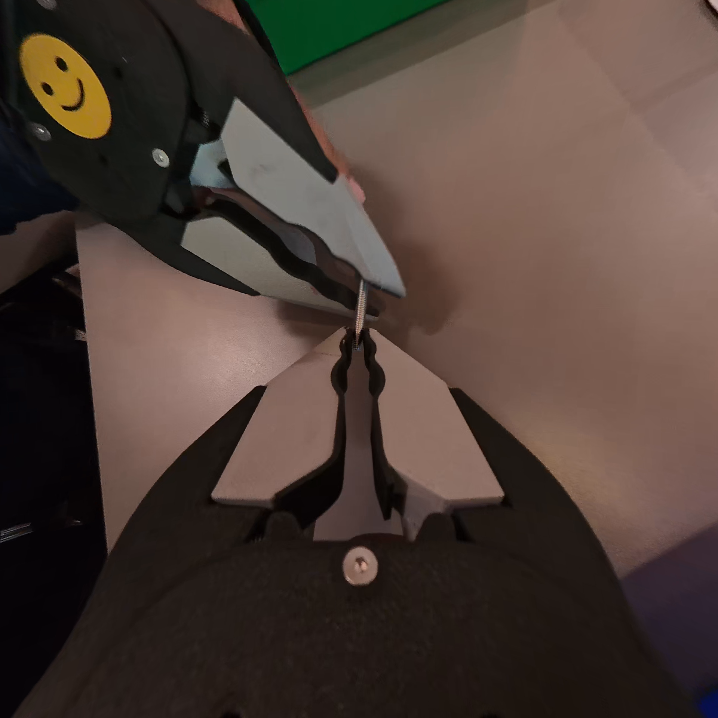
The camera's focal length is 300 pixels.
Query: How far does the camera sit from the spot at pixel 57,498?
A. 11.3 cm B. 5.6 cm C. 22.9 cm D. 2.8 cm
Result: C.
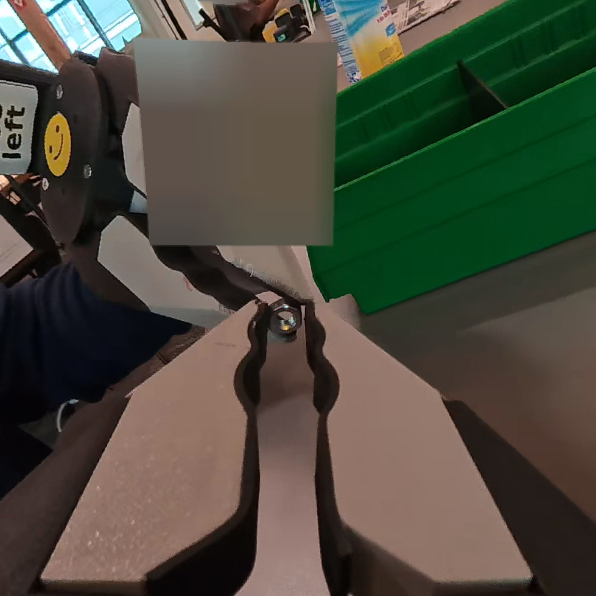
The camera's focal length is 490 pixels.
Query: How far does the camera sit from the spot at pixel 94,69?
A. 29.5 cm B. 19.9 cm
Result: B.
